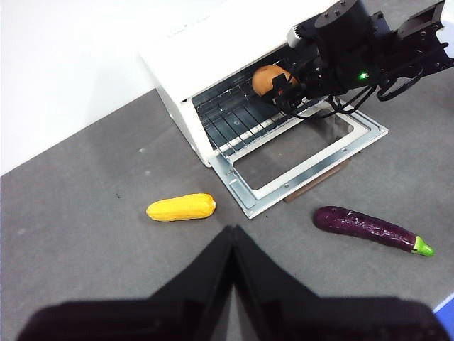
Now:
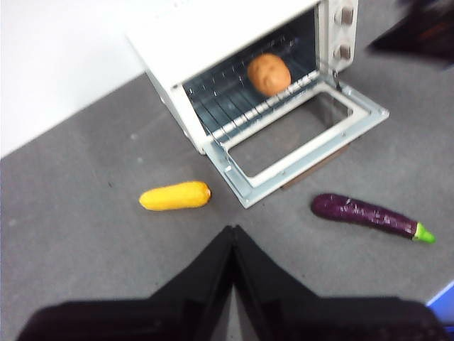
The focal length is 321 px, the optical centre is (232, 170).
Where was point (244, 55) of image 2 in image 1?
[249, 72]
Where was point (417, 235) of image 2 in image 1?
[416, 248]
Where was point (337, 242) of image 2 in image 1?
[338, 254]
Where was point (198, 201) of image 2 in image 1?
[203, 212]
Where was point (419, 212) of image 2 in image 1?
[418, 226]
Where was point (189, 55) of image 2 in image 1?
[199, 73]
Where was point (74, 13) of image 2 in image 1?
[89, 33]
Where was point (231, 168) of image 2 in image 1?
[236, 180]
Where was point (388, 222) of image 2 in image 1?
[388, 234]
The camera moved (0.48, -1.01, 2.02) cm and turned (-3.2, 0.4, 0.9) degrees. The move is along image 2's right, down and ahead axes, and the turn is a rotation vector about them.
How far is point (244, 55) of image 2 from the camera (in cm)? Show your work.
Same point in image 1: (249, 72)
Lens distortion: small
With the camera's turn undone = (249, 72) rotated by (3.2, -0.4, -0.9) degrees = (245, 52)
Shift in y = 52 − 55 = -3 px, too small to triangulate
Depth ≈ 67.5 cm
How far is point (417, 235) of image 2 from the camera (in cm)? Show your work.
Same point in image 1: (416, 248)
Lens distortion: small
With the camera's turn undone = (416, 248) rotated by (3.2, -0.4, -0.9) degrees = (412, 226)
Shift in y = 226 − 235 = -9 px, too small to triangulate
Depth ≈ 44.3 cm
